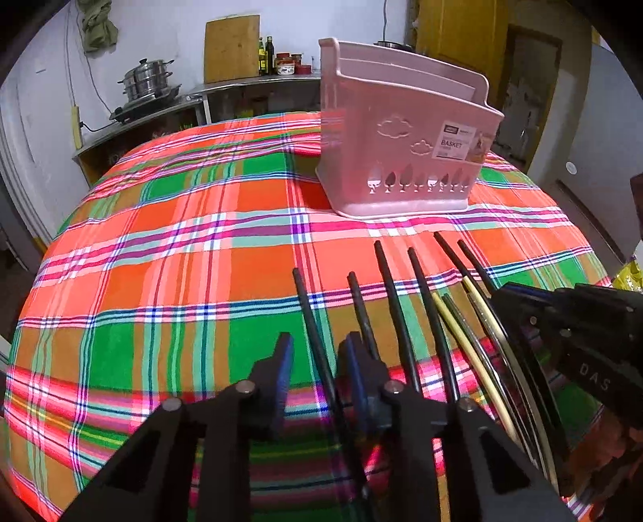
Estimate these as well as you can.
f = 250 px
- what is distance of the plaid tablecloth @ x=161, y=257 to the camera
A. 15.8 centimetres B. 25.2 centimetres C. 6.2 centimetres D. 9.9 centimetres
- A. 15.8 centimetres
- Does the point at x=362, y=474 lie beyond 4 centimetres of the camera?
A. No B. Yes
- B. Yes
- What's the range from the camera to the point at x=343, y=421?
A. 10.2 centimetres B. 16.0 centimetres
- A. 10.2 centimetres
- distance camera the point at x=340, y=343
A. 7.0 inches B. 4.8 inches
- B. 4.8 inches
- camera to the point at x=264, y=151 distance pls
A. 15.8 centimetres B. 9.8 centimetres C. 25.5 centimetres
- C. 25.5 centimetres
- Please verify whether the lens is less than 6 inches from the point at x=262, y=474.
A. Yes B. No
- A. Yes
